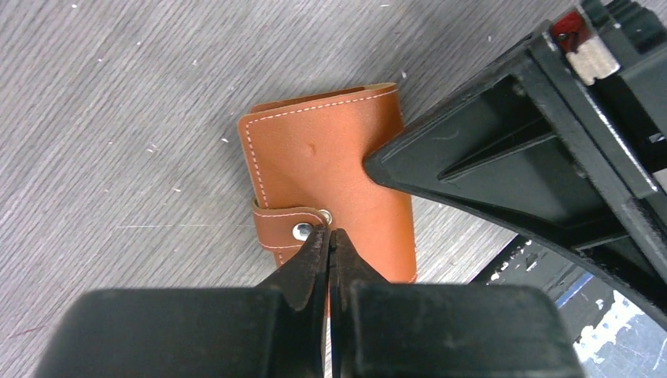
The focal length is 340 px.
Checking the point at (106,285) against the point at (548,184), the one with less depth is the point at (548,184).
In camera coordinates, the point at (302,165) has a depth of 145 mm.
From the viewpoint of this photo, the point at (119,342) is 30 mm away.
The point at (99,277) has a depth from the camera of 173 mm.
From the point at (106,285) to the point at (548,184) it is 205 mm.
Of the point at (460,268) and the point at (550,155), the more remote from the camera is the point at (460,268).
